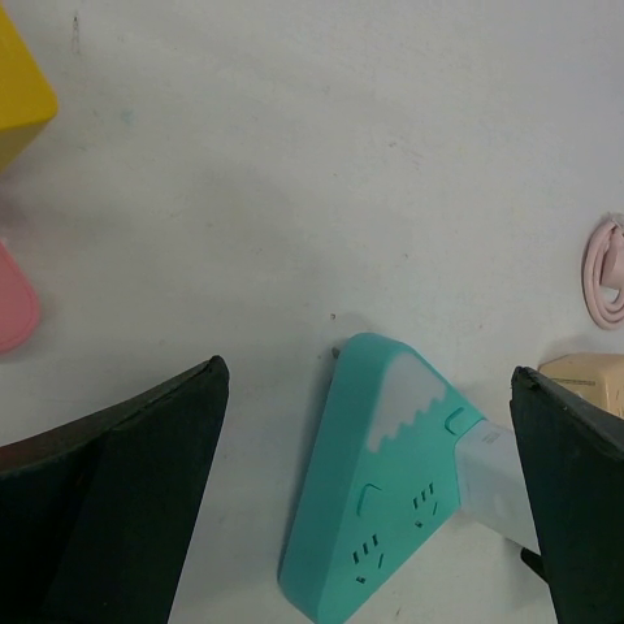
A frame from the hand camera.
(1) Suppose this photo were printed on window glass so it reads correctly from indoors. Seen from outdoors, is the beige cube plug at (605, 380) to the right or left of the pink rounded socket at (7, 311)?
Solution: Left.
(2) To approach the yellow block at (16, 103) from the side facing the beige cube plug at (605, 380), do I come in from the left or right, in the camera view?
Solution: Right.
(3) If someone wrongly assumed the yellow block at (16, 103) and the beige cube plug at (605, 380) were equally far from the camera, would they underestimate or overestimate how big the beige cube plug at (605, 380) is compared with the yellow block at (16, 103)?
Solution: Underestimate.
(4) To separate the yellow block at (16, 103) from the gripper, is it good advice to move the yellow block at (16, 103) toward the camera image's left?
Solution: Yes.
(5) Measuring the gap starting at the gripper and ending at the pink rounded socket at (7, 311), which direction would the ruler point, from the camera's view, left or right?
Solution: Left.
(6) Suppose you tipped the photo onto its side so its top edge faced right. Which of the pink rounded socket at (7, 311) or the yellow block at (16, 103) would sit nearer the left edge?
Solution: The pink rounded socket.
